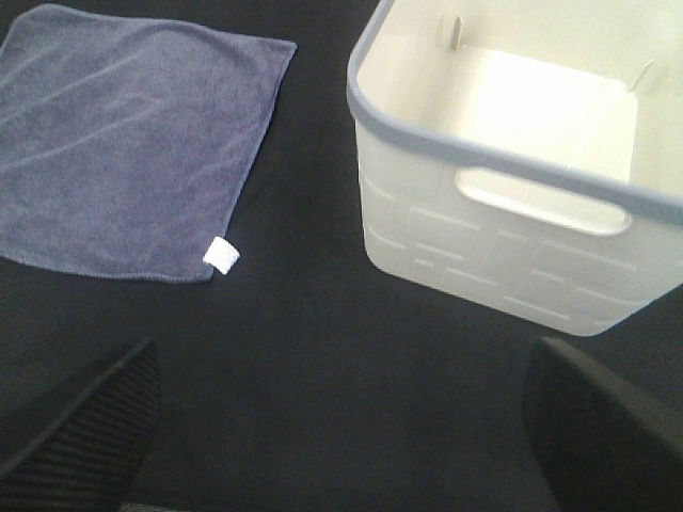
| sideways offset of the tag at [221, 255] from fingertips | left by 0.10 metres |
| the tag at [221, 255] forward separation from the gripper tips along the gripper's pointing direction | 0.33 metres |
